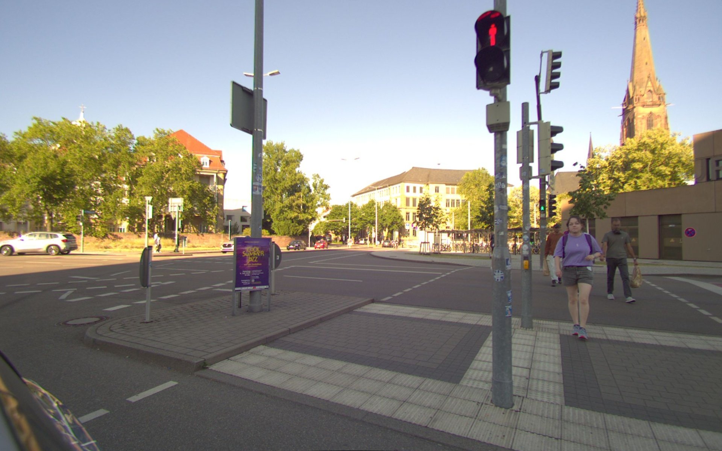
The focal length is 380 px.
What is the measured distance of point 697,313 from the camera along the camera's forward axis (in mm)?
6993

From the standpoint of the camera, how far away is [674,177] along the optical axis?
2448 inches

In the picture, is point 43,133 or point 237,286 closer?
point 237,286

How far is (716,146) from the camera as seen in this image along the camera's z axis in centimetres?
2173

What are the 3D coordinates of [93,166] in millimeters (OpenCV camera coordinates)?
(-38057, -8191, 54549)

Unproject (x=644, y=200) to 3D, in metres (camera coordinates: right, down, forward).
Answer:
(19.39, -1.54, 25.14)

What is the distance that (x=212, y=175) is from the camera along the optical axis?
7431 cm

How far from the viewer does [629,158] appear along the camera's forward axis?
2529 inches

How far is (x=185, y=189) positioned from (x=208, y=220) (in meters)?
7.47

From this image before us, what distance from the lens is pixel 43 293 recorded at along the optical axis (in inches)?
373

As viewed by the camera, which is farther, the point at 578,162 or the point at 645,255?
the point at 645,255

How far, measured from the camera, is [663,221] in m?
24.5

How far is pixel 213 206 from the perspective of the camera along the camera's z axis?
214 feet

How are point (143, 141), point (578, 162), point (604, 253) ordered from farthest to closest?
point (143, 141)
point (578, 162)
point (604, 253)

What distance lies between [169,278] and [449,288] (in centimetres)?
913

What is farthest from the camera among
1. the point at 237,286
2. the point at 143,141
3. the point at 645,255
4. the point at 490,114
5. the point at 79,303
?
the point at 143,141

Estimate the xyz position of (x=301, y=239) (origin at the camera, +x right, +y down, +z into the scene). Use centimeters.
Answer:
(-1149, 326, 7986)

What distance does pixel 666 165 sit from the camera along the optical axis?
6197cm

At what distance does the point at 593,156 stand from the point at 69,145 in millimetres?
92226

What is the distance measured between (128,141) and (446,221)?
51228mm

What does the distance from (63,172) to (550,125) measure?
5382 cm

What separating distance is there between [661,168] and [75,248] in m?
77.1

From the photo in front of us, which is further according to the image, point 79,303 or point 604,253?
point 79,303
